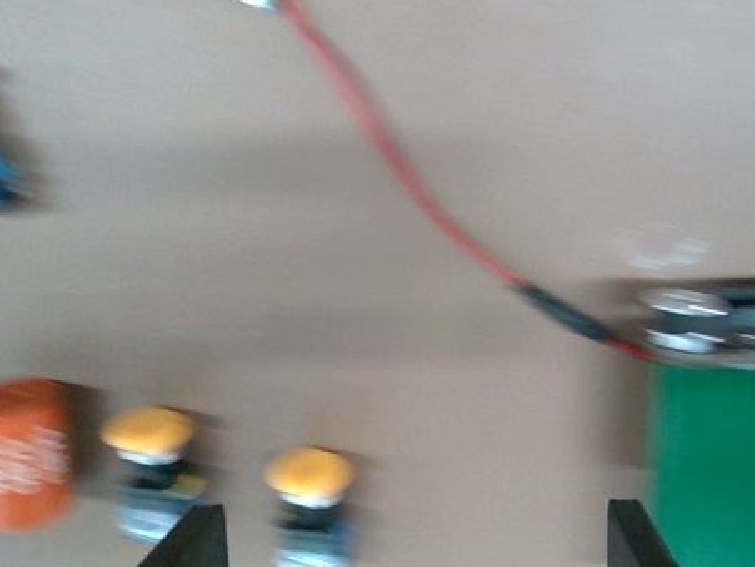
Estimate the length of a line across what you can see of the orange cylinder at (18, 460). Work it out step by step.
Physical size: about 8.9 cm
Opposite edges: (13, 381), (23, 531)
Size in the image = sqrt((23 - 13)^2 + (531 - 381)^2) = 150 px
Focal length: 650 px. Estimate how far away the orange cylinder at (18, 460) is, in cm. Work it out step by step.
Depth = focal length * physical size / size in the image = 650 * 8.9 / 150 = 38.6 cm
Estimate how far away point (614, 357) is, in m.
0.363
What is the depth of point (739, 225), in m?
0.336
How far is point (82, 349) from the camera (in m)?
0.389
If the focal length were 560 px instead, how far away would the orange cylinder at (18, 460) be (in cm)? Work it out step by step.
Depth = focal length * physical size / size in the image = 560 * 8.9 / 150 = 33.2 cm
